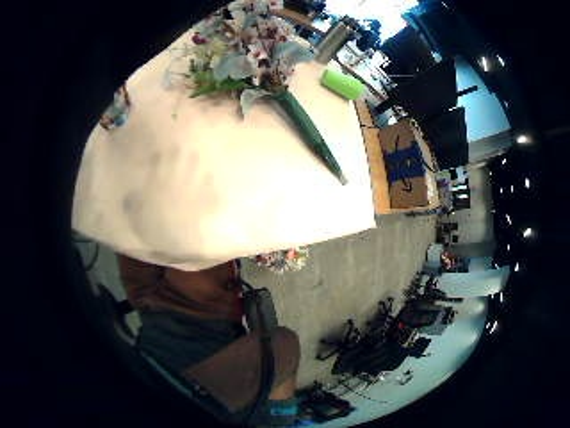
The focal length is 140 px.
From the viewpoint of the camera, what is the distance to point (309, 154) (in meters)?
0.289

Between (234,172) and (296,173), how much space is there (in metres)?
0.119

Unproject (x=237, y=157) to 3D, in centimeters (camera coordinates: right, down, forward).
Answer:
(-8.6, -6.4, 22.5)

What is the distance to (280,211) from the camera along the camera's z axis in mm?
249

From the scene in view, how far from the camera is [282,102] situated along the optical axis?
25.7cm

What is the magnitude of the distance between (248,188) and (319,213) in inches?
6.13

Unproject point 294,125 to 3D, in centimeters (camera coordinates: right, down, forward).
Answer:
(1.5, -15.2, 28.2)

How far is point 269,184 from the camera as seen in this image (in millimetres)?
246

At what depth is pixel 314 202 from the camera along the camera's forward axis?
0.284m

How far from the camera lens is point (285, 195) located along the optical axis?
0.257m

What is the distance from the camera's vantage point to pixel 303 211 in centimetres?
27.1

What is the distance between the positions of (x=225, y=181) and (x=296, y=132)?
17.9 centimetres

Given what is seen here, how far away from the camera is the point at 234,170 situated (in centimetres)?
22.0

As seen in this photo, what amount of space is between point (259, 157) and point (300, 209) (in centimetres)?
12.5

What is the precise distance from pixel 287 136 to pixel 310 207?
15.5 centimetres

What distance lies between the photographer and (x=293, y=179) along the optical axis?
0.266 meters

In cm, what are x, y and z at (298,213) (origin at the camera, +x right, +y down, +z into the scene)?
(2.1, 3.5, 26.6)

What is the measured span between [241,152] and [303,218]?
17.1cm
